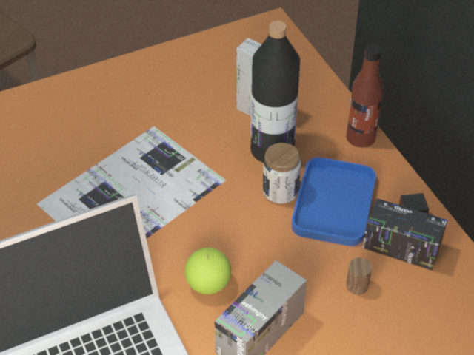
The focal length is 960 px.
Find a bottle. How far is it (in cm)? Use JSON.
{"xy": [274, 92], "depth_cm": 173.7}
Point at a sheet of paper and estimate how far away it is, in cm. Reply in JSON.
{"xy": [141, 174], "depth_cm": 186.2}
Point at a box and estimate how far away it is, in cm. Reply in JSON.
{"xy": [261, 313], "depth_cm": 152.9}
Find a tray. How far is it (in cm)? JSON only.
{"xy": [334, 201], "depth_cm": 181.3}
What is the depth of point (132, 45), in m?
3.41
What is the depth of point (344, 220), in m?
1.78
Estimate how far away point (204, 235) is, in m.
1.76
